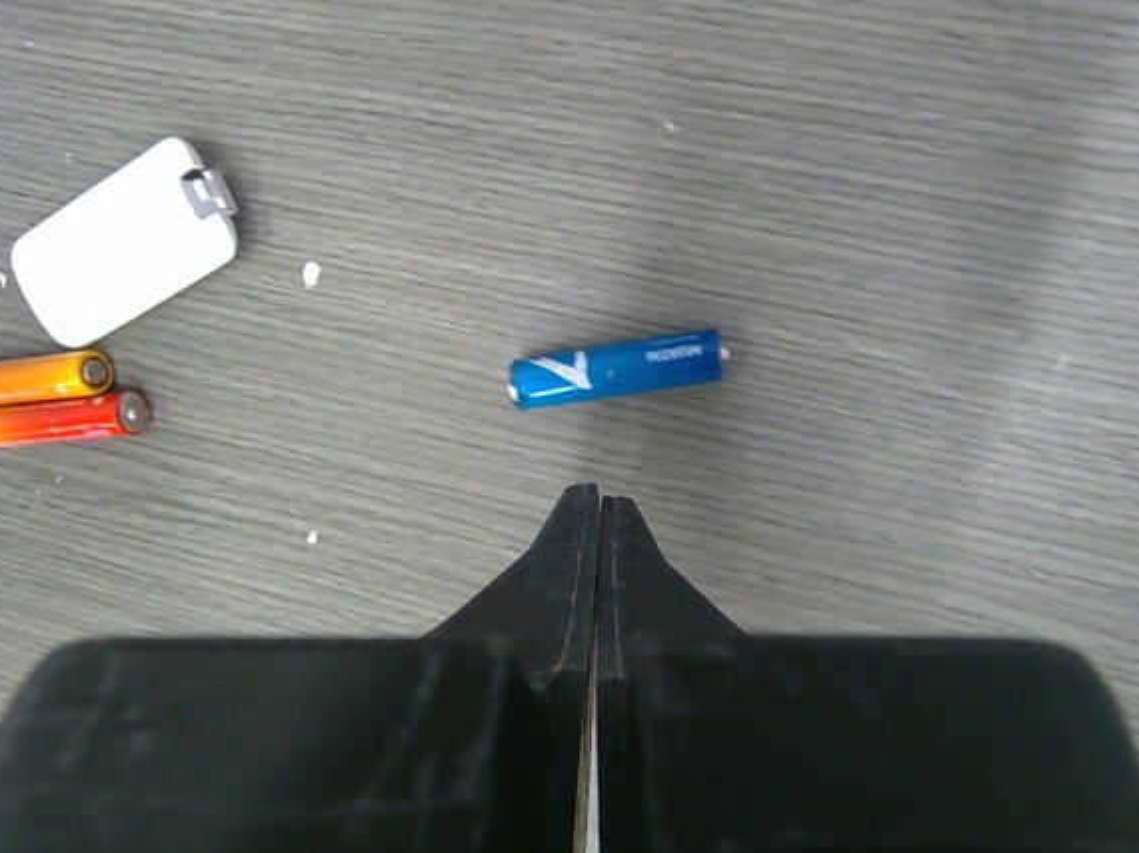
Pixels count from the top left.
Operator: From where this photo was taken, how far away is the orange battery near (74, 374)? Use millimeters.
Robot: I'd estimate 174 millimeters.
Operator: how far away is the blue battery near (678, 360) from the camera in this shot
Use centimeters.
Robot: The depth is 14.9 centimeters.
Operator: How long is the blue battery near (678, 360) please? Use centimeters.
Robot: I'd guess 4.2 centimeters.
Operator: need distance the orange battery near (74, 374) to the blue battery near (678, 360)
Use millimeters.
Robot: I'd say 135 millimeters.
